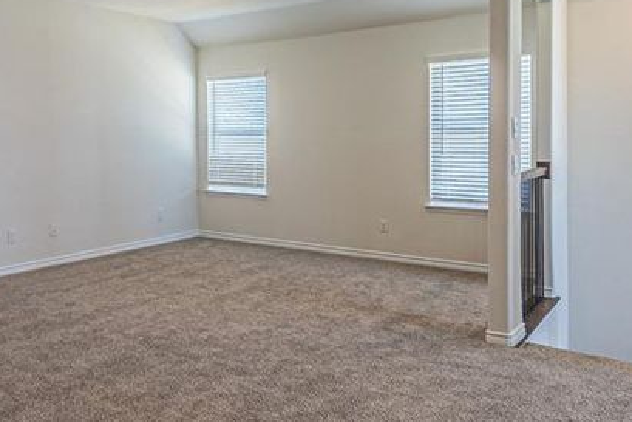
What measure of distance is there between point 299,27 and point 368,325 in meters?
3.57

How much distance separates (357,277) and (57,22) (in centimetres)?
368

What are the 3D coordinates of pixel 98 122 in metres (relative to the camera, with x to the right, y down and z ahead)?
(-2.24, -0.90, 6.27)

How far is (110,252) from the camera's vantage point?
6.48 m

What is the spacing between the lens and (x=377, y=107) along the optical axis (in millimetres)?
6659

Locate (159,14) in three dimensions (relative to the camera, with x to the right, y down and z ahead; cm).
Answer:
(-173, -219, 678)

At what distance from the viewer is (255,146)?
24.5 feet

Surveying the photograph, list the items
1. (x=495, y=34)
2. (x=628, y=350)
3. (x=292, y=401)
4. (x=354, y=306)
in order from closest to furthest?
1. (x=292, y=401)
2. (x=495, y=34)
3. (x=354, y=306)
4. (x=628, y=350)

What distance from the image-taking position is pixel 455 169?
20.9 ft

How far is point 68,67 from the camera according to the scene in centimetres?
585

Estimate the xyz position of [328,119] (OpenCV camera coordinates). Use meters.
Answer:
(0.10, -0.99, 6.94)

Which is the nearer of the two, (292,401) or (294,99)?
(292,401)

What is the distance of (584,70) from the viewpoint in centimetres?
597

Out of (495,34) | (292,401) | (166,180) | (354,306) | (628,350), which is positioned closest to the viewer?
(292,401)

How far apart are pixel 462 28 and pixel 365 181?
1.74 meters

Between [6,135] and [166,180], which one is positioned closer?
[6,135]

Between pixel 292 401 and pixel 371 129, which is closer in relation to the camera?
pixel 292 401

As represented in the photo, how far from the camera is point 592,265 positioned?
6.16m

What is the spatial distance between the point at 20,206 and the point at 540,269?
14.3ft

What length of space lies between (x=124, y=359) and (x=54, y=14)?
3.69m

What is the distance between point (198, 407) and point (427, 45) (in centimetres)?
443

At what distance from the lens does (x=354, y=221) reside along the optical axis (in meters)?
6.89

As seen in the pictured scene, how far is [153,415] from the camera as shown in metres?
2.94
